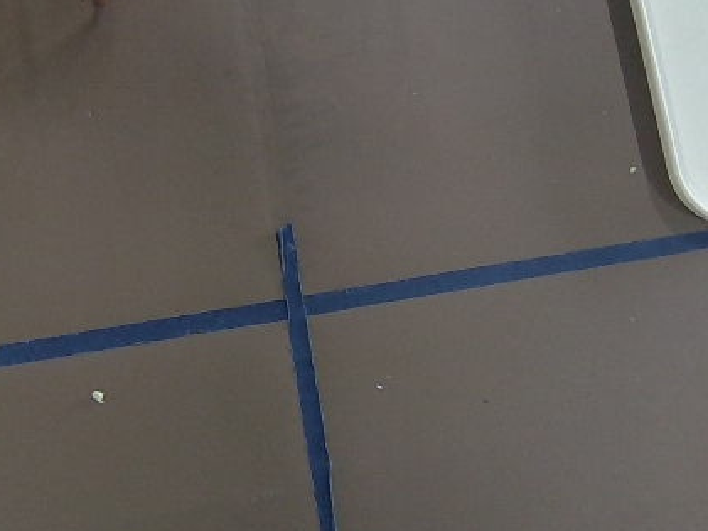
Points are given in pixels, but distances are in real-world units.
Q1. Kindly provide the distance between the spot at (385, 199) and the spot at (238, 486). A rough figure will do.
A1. approx. 15 centimetres

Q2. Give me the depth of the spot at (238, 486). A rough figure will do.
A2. approx. 36 centimetres

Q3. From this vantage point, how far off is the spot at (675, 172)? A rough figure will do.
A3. approx. 41 centimetres

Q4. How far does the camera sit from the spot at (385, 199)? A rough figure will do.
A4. approx. 39 centimetres

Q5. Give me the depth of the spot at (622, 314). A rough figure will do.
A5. approx. 40 centimetres

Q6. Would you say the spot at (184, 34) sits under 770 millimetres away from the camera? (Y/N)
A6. Y

